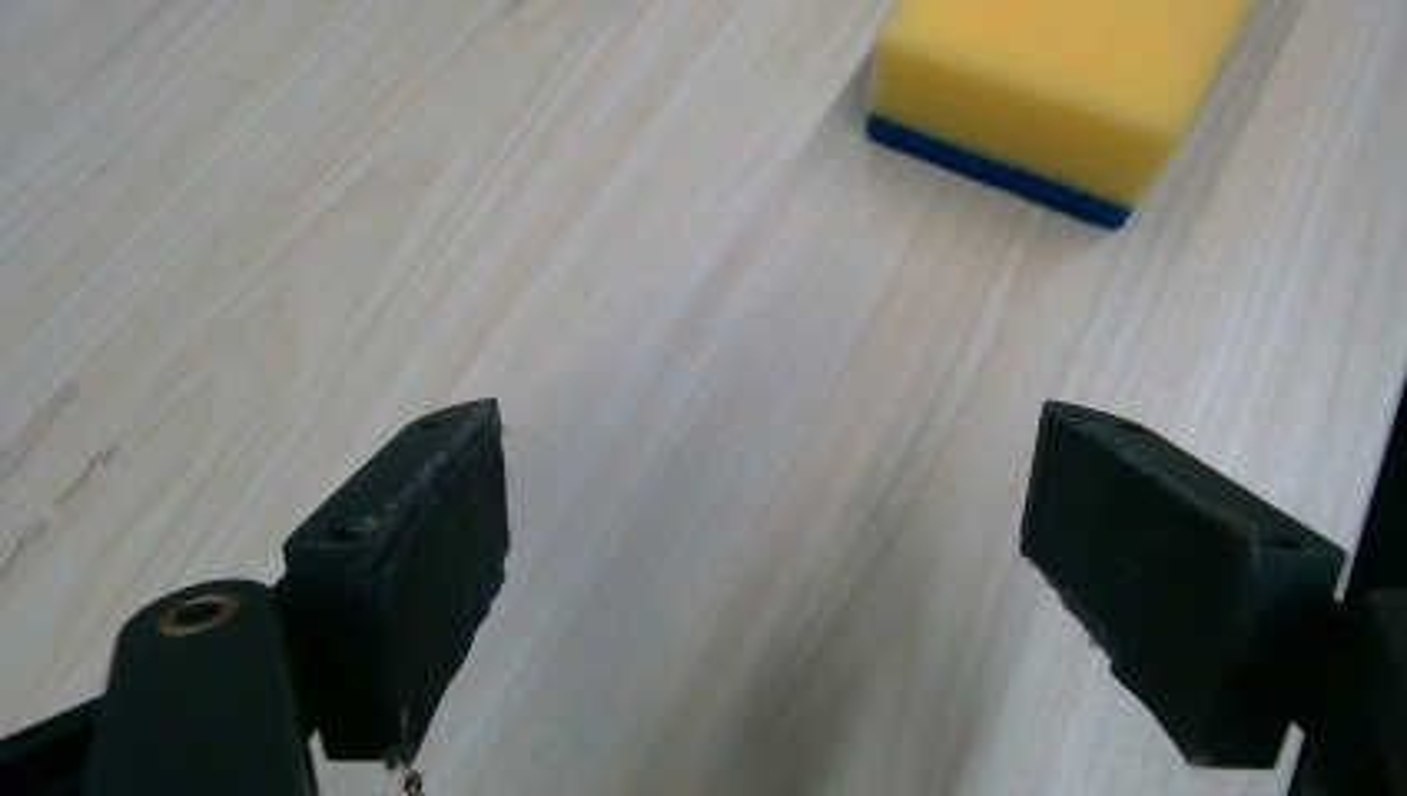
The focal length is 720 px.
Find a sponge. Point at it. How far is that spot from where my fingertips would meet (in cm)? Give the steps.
Where the fingertips would meet: at (765, 446), depth: about 11.4 cm
Sponge: at (1063, 84), depth: about 15.1 cm
Ahead = object depth - fingertip depth = 15.1 - 11.4 = 3.7 cm
Right of the fingertips: about 6.6 cm
Down from the fingertips: about -7.4 cm
Straight-line distance = sqrt(ahead^2 + right^2 + down^2) = sqrt(3.7^2 + 6.6^2 + (-7.4)^2) = 10.6 cm
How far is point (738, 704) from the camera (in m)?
0.146
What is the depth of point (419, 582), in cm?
7.2
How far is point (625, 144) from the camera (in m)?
0.204
